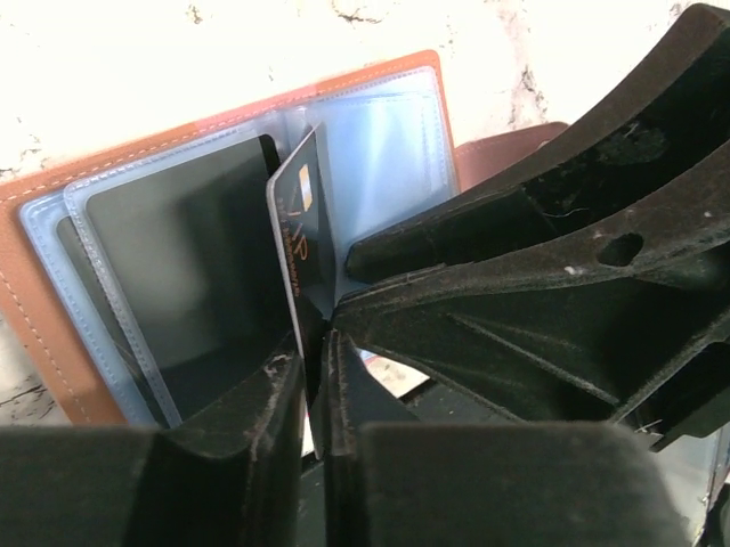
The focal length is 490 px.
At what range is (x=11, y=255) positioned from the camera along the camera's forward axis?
10.5 cm

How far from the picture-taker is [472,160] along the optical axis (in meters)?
0.216

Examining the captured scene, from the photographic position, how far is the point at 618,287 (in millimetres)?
120

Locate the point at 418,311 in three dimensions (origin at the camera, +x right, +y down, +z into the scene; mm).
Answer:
(14, 10, 136)

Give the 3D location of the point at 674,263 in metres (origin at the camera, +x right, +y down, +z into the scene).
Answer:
(0.064, -0.002, 0.105)

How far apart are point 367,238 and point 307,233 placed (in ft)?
0.117

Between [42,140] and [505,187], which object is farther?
[505,187]

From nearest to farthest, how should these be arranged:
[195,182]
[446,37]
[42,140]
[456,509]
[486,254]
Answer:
[456,509]
[42,140]
[195,182]
[486,254]
[446,37]

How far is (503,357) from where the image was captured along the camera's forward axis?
14.1 centimetres

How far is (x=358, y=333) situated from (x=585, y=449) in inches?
4.40

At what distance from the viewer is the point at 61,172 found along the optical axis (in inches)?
4.31

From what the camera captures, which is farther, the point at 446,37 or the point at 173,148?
the point at 446,37

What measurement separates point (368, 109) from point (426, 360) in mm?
83

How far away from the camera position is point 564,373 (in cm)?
13.2

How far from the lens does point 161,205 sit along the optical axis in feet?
0.412

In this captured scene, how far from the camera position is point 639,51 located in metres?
0.313

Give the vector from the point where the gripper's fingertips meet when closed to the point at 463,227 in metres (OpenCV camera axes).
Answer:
(0.044, -0.035, 0.006)

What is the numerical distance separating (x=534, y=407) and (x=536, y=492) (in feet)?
0.397

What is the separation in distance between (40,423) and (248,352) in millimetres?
56

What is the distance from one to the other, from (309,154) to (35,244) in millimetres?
72

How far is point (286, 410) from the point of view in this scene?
0.287 feet

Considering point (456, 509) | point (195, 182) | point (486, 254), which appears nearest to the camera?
point (456, 509)

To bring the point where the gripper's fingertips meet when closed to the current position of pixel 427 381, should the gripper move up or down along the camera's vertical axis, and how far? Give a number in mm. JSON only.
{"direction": "down", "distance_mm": 29}

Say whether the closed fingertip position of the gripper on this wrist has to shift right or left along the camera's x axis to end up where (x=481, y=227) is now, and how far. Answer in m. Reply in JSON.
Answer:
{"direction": "right", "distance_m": 0.050}

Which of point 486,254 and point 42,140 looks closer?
point 42,140

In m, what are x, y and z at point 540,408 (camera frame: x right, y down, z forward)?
(0.050, 0.039, 0.144)

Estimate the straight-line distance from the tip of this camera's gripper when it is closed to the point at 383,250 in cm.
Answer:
3.7
